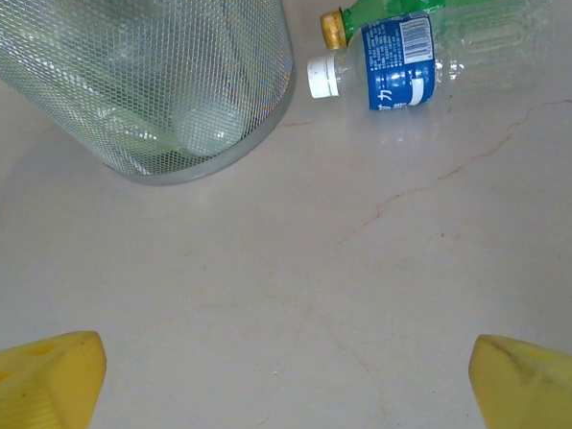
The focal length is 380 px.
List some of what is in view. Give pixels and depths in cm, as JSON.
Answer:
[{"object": "bin", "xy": [150, 75], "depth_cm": 24.2}]

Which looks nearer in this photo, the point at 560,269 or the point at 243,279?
the point at 560,269

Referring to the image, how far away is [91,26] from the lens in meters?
0.209

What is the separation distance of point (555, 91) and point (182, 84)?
0.265 metres

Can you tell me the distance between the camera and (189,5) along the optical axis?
0.213 m

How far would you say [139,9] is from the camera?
0.205 meters

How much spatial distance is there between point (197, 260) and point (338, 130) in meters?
0.152

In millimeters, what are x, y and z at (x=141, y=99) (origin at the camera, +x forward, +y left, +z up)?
(256, 98, 78)

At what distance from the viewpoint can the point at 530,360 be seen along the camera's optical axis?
3.00 inches

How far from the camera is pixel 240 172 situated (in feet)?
1.027

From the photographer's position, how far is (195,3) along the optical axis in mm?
214

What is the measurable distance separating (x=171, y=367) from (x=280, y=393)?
7.6 centimetres

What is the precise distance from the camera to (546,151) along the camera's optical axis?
252 mm

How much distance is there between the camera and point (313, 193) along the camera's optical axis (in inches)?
11.17

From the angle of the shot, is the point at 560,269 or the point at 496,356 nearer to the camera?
the point at 496,356

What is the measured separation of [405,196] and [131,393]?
226mm

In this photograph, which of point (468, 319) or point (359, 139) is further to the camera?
point (359, 139)

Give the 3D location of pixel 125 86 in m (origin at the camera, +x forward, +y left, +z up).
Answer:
(0.245, 0.105, 0.083)
